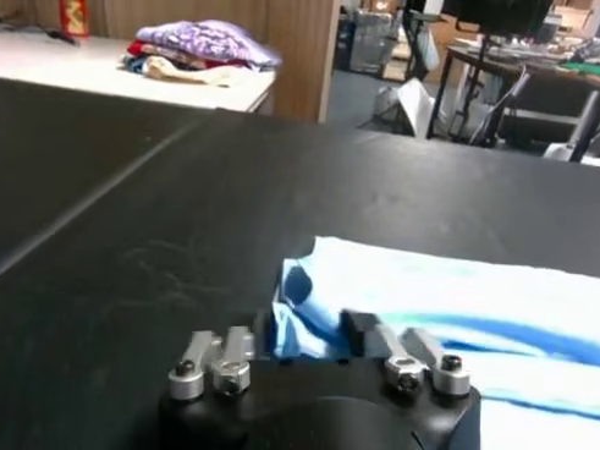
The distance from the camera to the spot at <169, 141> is 0.462 m.
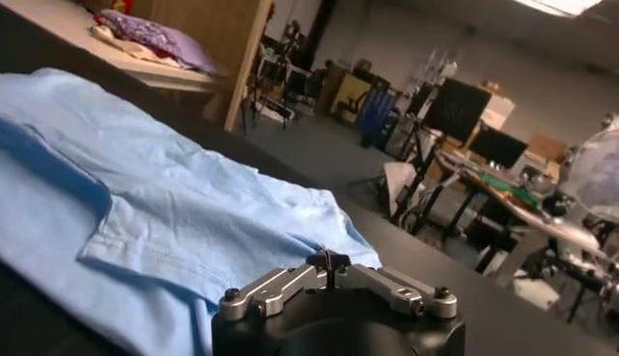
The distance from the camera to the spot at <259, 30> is 0.986 m.
